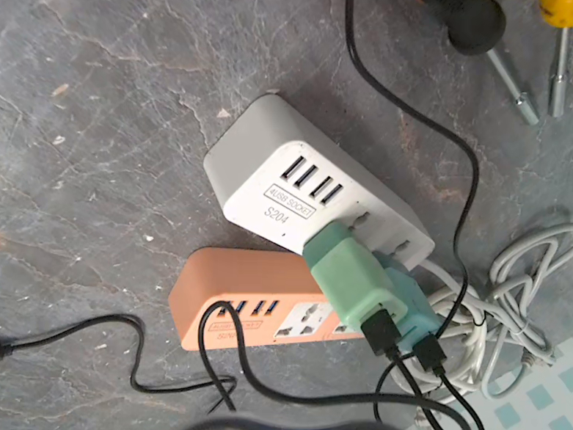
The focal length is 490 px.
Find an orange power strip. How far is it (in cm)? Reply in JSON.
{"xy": [262, 281], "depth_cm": 27.7}
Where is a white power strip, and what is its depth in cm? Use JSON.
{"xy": [286, 183], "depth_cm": 21.8}
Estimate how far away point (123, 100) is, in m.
0.194
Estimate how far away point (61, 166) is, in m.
0.202
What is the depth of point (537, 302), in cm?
57.7
